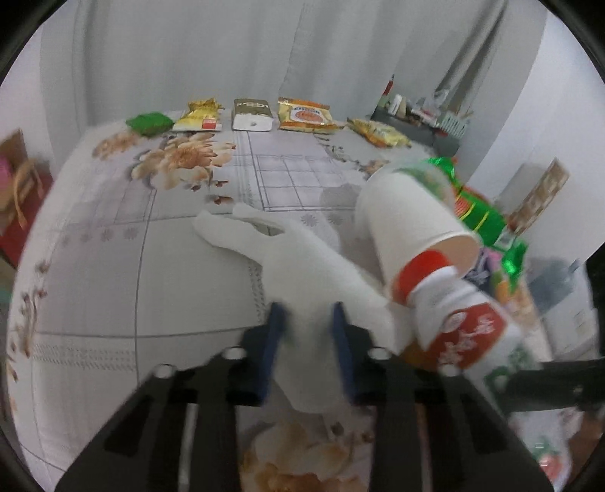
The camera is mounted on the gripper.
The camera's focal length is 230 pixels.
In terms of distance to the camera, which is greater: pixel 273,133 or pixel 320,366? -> Pixel 273,133.
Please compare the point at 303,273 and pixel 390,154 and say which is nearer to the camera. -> The point at 303,273.
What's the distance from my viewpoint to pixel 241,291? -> Around 14.8cm.
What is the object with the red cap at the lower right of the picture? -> A white bottle with a red label
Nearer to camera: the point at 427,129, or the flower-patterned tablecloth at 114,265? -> The flower-patterned tablecloth.
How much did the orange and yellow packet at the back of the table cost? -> I can't tell its price from the photo.
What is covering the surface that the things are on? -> They are on a pale tablecloth with a grid and flower pattern.
